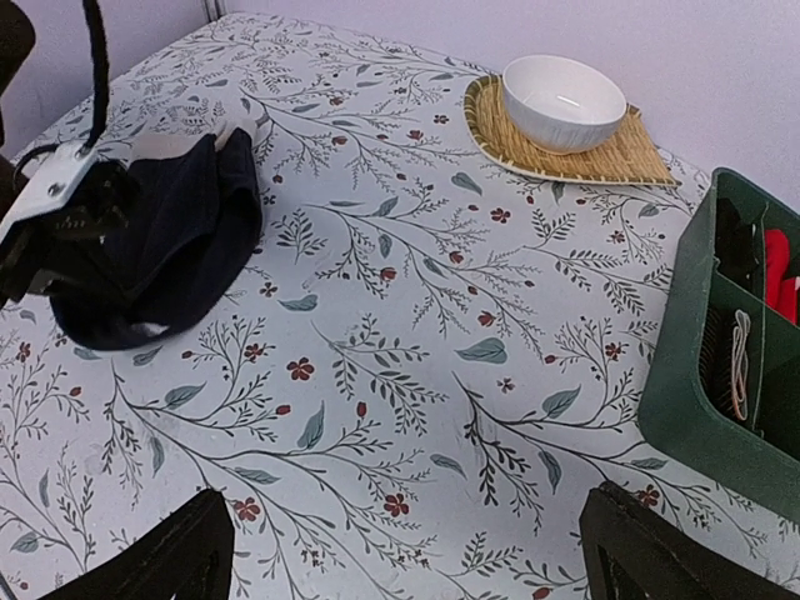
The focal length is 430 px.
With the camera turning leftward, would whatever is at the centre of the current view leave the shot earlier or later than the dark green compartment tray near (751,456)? Later.
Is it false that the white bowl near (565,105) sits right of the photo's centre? No.
